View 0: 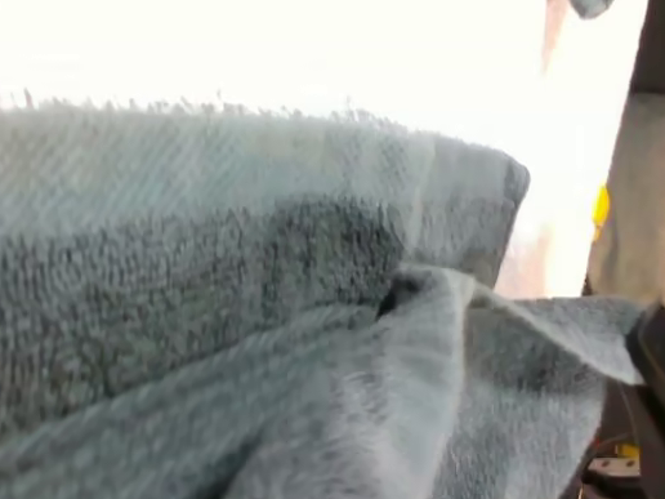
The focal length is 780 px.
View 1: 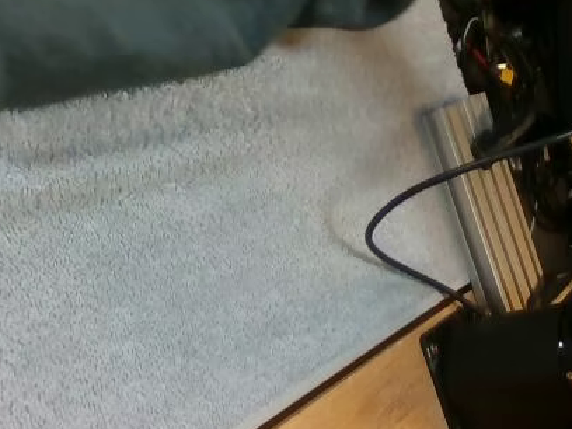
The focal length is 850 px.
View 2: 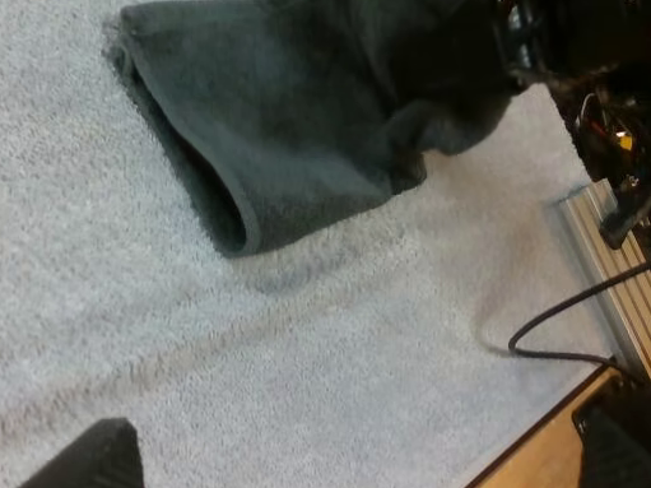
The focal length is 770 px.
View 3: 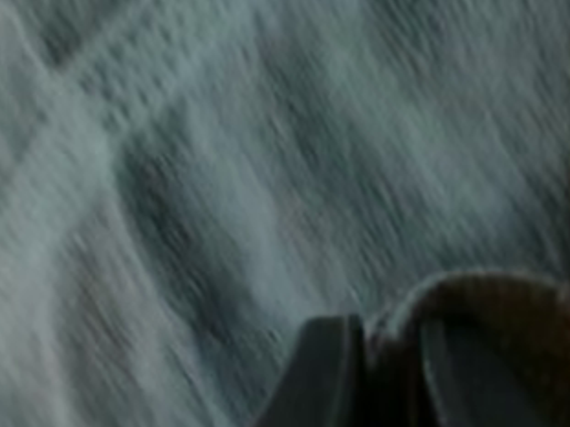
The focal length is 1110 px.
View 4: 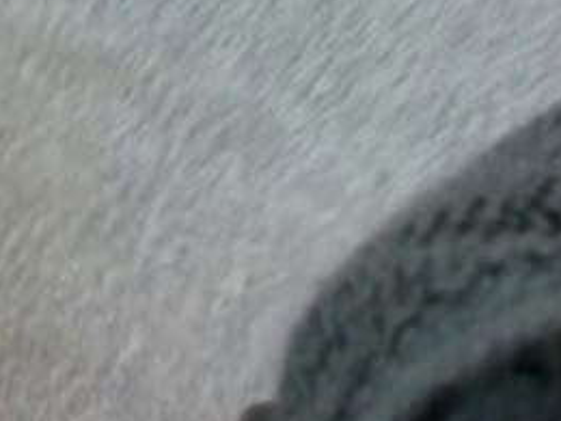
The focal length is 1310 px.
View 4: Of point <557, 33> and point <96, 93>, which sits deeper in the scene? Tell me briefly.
Comparing how far point <557, 33> and point <96, 93> are from the camera, the farther is point <96, 93>.

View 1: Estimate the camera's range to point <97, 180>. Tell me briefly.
The camera is separated from point <97, 180> by 38 centimeters.

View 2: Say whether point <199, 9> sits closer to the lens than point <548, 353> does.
Yes

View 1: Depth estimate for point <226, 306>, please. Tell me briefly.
The distance from the camera to point <226, 306> is 43 centimeters.

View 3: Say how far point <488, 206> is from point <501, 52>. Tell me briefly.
Taking depth into account, point <488, 206> and point <501, 52> are 3 centimeters apart.

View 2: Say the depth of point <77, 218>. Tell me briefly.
From where the picture was taken, point <77, 218> is about 35 centimeters away.

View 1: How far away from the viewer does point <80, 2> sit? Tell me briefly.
Seen from the camera, point <80, 2> lies at a depth of 37 centimeters.

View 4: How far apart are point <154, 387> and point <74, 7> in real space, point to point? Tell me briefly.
A string stretched from point <154, 387> to point <74, 7> would measure 10 centimeters.

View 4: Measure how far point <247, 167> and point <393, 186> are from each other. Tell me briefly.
In the real scene, point <247, 167> and point <393, 186> are separated by 4 centimeters, point to point.

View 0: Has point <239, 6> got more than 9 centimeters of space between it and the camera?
Yes

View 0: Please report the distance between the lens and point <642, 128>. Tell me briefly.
Point <642, 128> appears at a camera distance of 89 centimeters.

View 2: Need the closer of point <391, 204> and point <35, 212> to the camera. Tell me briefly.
Of point <391, 204> and point <35, 212>, the shallower in depth is point <35, 212>.

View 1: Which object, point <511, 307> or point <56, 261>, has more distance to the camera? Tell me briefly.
Between point <511, 307> and point <56, 261>, the more distant from the lens is point <511, 307>.

